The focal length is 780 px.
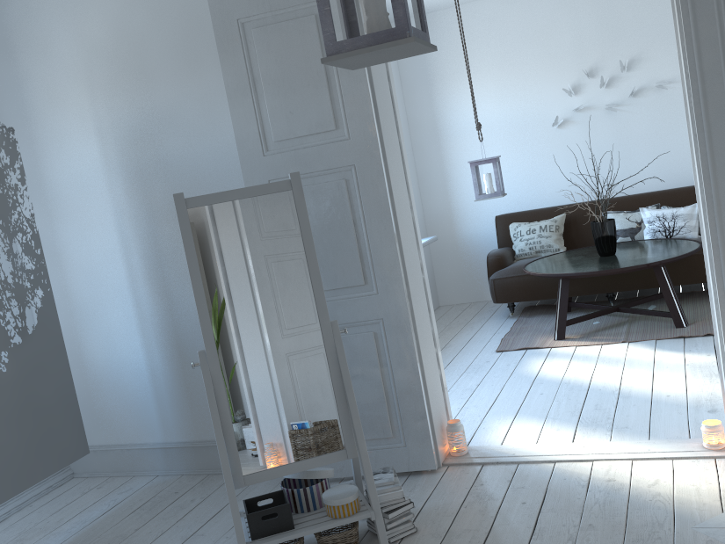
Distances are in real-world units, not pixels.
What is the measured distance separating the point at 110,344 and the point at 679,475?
2.98m

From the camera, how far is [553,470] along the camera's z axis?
348 cm

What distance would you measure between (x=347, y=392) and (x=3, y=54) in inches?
110

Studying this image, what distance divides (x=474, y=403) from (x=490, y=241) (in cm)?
318

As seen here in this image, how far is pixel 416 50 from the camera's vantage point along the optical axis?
187 centimetres

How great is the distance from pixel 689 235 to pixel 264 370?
178 inches

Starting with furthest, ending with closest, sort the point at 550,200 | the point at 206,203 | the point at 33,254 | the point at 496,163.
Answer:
the point at 550,200 → the point at 496,163 → the point at 33,254 → the point at 206,203

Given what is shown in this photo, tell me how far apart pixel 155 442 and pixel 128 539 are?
84 centimetres

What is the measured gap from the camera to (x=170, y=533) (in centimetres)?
355

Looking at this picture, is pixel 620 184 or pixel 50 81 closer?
pixel 50 81

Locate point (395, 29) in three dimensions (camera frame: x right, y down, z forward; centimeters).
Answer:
(7, -55, 175)

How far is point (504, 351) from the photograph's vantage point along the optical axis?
5624 millimetres

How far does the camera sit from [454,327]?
673 centimetres

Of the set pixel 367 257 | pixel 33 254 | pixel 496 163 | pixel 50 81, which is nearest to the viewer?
pixel 367 257

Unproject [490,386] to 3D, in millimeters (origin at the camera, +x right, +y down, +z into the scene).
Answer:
(801, 713, 4867)

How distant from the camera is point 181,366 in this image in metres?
4.21

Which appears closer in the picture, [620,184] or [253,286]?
[253,286]

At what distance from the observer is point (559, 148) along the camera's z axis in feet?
23.4

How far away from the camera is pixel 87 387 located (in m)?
4.47

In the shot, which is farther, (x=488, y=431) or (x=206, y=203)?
(x=488, y=431)

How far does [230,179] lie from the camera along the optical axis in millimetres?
3887

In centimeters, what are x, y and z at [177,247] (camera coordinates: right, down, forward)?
(-96, -13, 408)

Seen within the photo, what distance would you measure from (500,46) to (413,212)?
3.91 m
